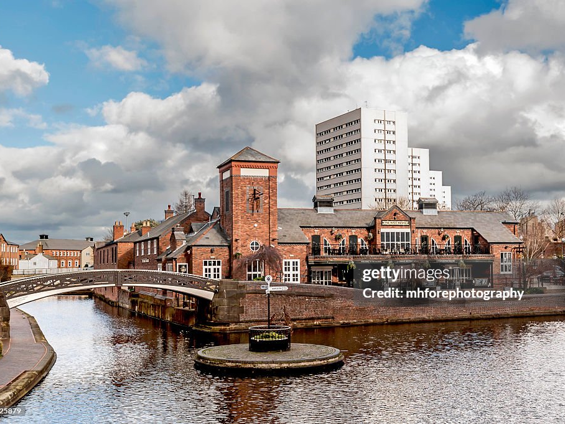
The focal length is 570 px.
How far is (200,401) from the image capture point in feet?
63.5

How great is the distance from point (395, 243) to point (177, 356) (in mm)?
26970

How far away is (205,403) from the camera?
19.0 m

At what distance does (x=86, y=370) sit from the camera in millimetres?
24362

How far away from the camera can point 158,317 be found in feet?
150

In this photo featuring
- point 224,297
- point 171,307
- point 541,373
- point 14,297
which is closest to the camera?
point 541,373

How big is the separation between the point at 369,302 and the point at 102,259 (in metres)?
49.9

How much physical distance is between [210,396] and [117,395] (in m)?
3.35

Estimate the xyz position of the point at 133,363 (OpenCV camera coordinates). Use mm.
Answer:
(-6791, 6893, 26309)

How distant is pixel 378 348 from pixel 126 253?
44062 millimetres

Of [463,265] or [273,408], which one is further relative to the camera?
[463,265]

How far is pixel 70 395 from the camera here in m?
20.0

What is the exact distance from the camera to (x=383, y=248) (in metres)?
49.4

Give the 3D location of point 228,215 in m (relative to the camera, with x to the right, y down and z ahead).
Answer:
(-4.15, 0.24, 43.91)

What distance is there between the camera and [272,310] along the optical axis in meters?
37.0

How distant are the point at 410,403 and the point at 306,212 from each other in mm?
31743

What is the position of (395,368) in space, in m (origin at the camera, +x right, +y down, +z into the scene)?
(4.83, 6.70, 24.49)

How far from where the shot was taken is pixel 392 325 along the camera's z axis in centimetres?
3889

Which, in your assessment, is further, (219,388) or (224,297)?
(224,297)

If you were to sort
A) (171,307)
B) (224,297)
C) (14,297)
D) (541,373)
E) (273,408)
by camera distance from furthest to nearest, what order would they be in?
1. (171,307)
2. (224,297)
3. (14,297)
4. (541,373)
5. (273,408)

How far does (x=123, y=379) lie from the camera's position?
75.2 feet

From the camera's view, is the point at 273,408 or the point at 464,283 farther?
the point at 464,283

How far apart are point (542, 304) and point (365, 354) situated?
2401cm
